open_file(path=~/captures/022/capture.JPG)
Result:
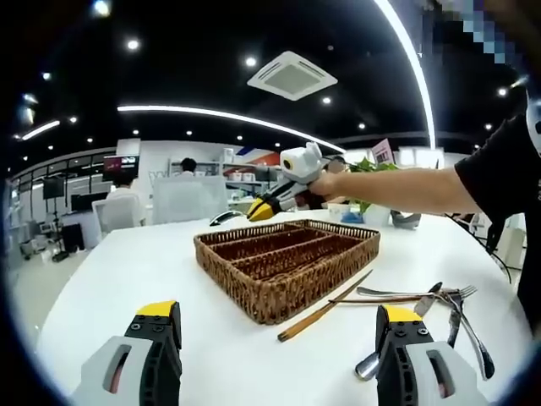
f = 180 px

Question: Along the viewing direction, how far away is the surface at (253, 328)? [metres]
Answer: 0.16 m.

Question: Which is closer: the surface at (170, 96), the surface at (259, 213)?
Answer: The surface at (259, 213).

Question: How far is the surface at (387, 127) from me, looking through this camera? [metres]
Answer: 3.28 m.

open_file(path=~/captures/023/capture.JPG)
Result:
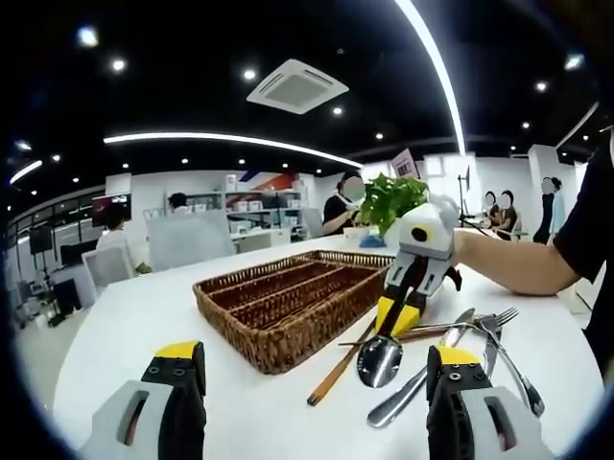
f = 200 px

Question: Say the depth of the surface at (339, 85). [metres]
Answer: 1.80 m.

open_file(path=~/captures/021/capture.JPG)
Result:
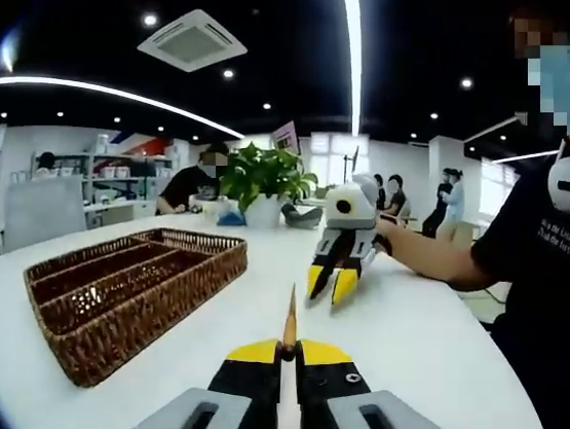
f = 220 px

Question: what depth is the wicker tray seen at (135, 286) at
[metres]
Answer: 0.23 m.

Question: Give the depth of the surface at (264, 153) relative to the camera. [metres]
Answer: 0.78 m.

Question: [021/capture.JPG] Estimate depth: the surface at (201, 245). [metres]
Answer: 0.42 m.

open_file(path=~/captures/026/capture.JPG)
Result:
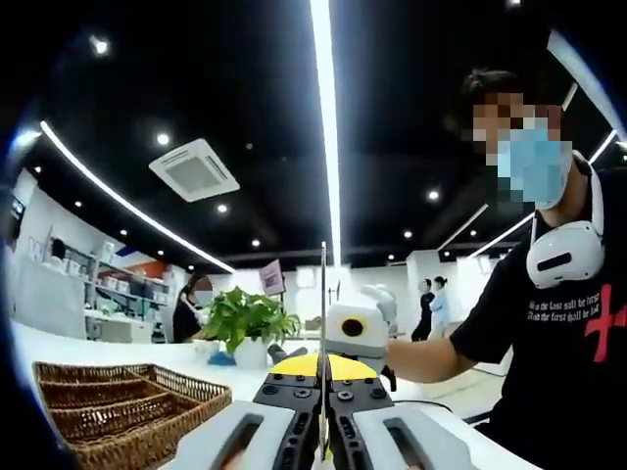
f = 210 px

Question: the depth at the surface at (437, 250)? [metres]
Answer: 4.64 m.

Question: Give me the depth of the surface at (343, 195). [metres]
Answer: 2.97 m.

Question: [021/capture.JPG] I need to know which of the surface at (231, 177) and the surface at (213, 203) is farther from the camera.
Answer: The surface at (213, 203).

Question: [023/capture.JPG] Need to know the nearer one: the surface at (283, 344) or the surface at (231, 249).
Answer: The surface at (283, 344).

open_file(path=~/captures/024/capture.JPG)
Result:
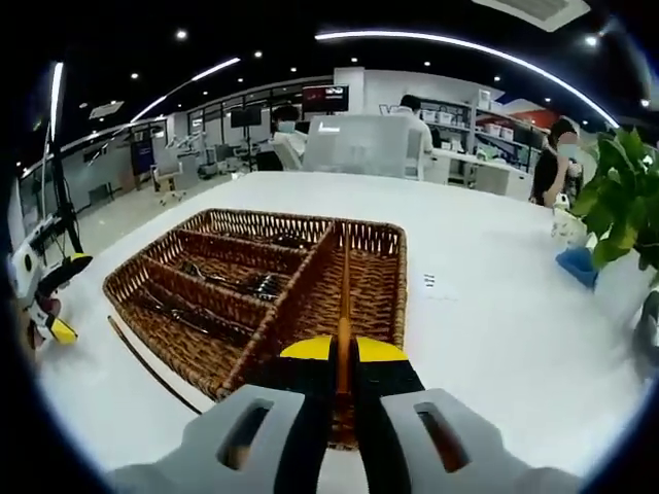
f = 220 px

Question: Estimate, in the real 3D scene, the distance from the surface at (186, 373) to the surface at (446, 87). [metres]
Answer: 5.86 m.

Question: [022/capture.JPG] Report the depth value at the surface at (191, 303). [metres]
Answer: 0.19 m.

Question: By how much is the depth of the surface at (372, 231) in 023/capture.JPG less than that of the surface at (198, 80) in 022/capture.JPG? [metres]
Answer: 0.99 m.

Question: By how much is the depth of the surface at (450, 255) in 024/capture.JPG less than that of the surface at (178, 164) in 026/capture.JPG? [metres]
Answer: 1.41 m.

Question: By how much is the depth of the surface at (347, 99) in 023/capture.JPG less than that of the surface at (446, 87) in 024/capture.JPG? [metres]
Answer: 1.42 m.

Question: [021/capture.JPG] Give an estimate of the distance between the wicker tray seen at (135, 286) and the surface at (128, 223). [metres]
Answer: 0.74 m.

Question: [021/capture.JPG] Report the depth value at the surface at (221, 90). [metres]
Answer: 3.41 m.

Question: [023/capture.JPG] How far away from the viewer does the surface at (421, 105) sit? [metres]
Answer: 2.33 m.

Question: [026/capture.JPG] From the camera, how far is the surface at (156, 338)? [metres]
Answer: 2.98 m.

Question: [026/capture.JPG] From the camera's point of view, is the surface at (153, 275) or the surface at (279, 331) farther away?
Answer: The surface at (153, 275).

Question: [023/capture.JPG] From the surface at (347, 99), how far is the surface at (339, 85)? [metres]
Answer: 0.67 m.

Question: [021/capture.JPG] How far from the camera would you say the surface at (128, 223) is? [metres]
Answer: 0.78 m.

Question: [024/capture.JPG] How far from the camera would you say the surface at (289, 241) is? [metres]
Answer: 0.32 m.

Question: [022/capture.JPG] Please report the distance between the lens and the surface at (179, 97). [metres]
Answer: 2.22 m.

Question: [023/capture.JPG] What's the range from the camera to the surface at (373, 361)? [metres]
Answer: 0.17 m.

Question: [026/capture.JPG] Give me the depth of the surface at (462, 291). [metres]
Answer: 4.10 m.

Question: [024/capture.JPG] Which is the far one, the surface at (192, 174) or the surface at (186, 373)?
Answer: The surface at (192, 174).

